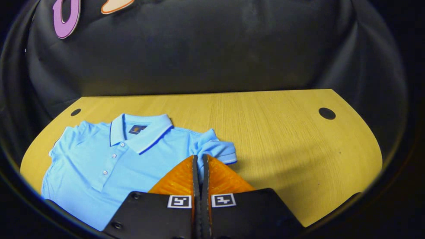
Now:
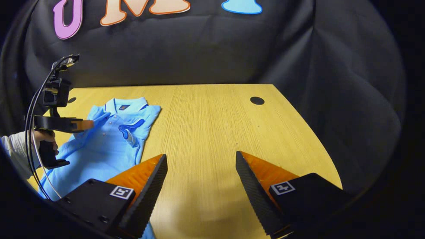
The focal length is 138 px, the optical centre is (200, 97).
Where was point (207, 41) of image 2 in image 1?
[257, 29]
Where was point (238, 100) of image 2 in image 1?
[305, 113]
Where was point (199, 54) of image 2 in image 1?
[246, 47]
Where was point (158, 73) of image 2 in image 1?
[187, 76]
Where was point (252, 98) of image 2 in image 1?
[320, 110]
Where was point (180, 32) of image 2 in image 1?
[216, 15]
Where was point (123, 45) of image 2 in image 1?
[133, 38]
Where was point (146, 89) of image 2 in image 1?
[170, 100]
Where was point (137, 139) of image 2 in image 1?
hidden
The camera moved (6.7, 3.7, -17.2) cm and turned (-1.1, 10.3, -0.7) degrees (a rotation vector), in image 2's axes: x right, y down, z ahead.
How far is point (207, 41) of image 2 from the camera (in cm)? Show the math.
In image 1: (257, 29)
Lens distortion: too large to triangulate
Depth ≈ 48.0 cm
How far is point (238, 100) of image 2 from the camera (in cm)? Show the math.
In image 1: (305, 113)
Lens distortion: too large to triangulate
Depth ≈ 47.5 cm
